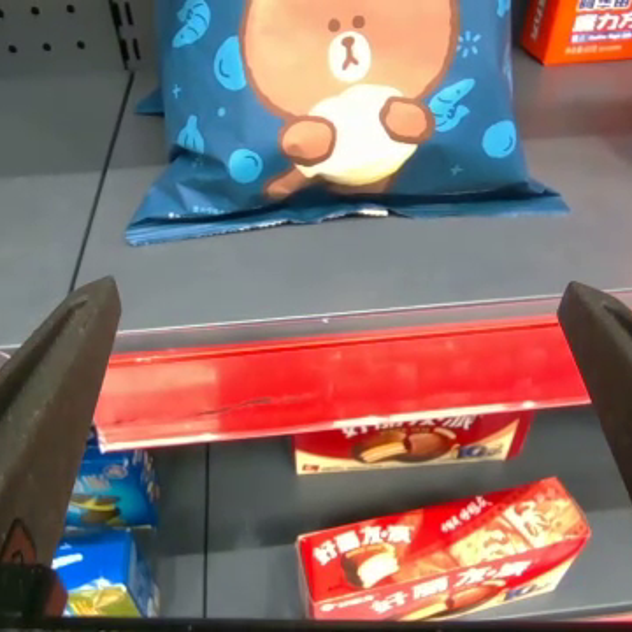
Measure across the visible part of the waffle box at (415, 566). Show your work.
True size ≈ 25.6 cm
Opposite edges: (304, 593), (588, 527)
Apparent size = √((588 − 304)² + (593 − 527)²) = 292 px
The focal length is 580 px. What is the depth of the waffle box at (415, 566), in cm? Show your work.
Distance = focal length × true size / apparent size = 580 × 25.6 / 292 = 50.8 cm
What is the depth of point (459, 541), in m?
0.495
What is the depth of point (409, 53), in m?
0.264
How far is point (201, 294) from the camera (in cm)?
25.0
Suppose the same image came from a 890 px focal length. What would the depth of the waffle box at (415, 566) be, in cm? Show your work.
Distance = focal length × true size / apparent size = 890 × 25.6 / 292 = 78.0 cm
